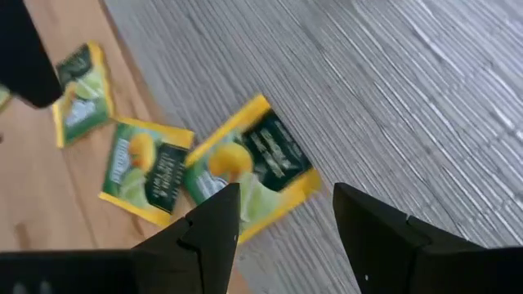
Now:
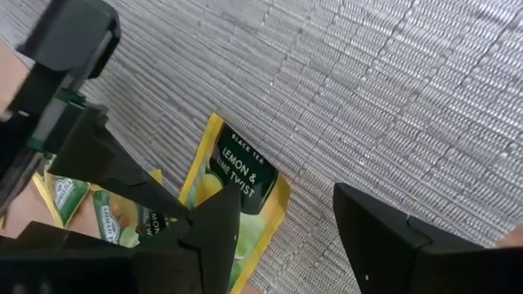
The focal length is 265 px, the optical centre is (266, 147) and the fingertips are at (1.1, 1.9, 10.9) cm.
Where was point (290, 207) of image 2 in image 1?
[312, 195]
